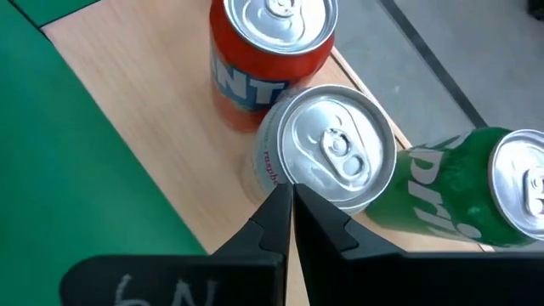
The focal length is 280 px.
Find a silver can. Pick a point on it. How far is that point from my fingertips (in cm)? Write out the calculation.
Where the fingertips would meet: pixel (297, 199), depth ≈ 10.9 cm
Silver can: pixel (325, 147), depth ≈ 11.8 cm
Forward = object depth - fingertip depth = 11.8 - 10.9 = 0.9 cm
Right of the fingertips ≈ 1.3 cm
Down from the fingertips ≈ -2.0 cm
Total distance = √(forward² + right² + down²) = √(0.9² + 1.3² + (-2.0)²) = 2.5 cm
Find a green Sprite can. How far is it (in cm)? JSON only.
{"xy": [463, 194], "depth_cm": 14.0}
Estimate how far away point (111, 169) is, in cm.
25.3
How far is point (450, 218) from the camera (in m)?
0.150
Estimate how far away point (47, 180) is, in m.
0.242
